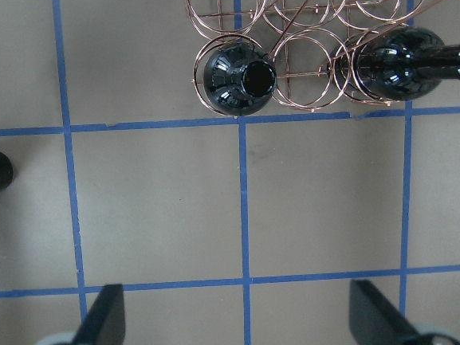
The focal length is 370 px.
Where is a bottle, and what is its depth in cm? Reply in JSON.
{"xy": [239, 74], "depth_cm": 26.6}
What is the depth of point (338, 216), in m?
0.541
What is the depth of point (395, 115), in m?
0.524
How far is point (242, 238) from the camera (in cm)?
54.2
